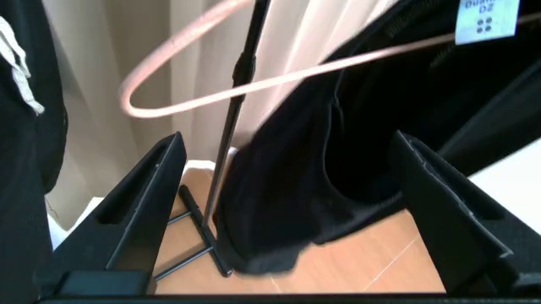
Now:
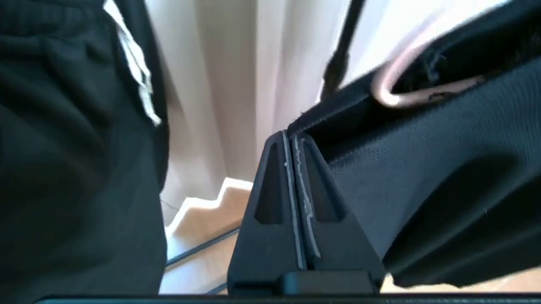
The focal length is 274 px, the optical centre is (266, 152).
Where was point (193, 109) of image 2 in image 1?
[98, 98]
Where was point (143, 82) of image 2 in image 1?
[17, 64]
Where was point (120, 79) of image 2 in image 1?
out of view
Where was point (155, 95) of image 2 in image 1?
[40, 79]
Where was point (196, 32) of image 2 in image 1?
[100, 14]
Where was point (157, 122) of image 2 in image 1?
[40, 110]
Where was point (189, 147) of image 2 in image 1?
[94, 139]
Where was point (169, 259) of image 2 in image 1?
hidden
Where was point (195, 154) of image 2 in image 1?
[101, 148]
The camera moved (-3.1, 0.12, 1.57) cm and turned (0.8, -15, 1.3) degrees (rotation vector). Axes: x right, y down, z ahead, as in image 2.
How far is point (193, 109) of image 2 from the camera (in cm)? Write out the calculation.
Match in image 1: (98, 98)
Lens distortion: small
Corrected for the turn = (98, 98) rotated by (-0.8, 15, -1.3) degrees = (184, 110)
Shift in x = 184 - 193 = -9 px, too small to triangulate
Depth ≈ 70.2 cm
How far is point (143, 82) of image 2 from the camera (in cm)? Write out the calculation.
Match in image 1: (17, 64)
Lens distortion: small
Corrected for the turn = (17, 64) rotated by (-0.8, 15, -1.3) degrees = (124, 87)
Shift in x = 124 - 143 = -19 px
Pixels from centre = 124 - 266 = -142 px
Depth = (focal length * move right - pixels from centre * move ahead) / shift = (274 * (-3.1) - (-142) * 1.57) / (-19) = (-849.4 - (-222.94)) / (-19) = -626.46 / (-19) = 33.0 cm
